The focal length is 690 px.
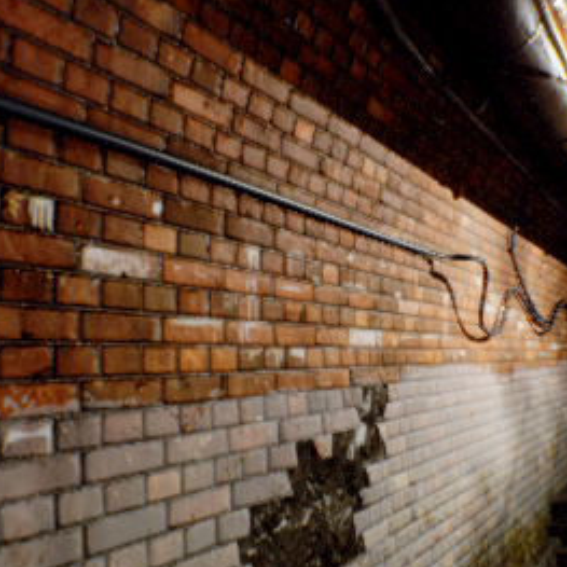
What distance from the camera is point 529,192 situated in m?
5.82

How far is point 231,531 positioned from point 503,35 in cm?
209

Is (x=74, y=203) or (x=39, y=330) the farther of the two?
(x=74, y=203)

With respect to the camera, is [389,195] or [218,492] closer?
[218,492]

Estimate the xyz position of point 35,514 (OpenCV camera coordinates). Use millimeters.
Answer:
(-582, 554, 1696)

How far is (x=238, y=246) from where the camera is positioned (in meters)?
2.51

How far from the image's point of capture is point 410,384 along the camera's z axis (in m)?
3.79

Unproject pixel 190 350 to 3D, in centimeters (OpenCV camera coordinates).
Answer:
(-29, 22, 224)

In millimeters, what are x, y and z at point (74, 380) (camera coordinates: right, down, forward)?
(-532, 255, 1843)

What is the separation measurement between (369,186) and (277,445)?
4.76ft

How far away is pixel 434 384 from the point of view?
412cm

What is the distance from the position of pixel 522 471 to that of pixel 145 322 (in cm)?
463

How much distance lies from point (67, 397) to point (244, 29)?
1387mm

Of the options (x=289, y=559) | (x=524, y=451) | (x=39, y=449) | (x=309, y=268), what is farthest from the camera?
(x=524, y=451)

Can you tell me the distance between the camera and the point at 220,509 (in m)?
2.27

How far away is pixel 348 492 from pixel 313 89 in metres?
1.74

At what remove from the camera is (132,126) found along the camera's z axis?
81.8 inches

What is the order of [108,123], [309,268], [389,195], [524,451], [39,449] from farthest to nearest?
[524,451] → [389,195] → [309,268] → [108,123] → [39,449]

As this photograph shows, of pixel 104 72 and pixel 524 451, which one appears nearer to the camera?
pixel 104 72

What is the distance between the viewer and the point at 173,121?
7.28 feet

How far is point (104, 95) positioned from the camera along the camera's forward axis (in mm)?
1984

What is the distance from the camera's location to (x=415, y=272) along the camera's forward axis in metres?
3.97

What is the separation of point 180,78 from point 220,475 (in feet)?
4.22
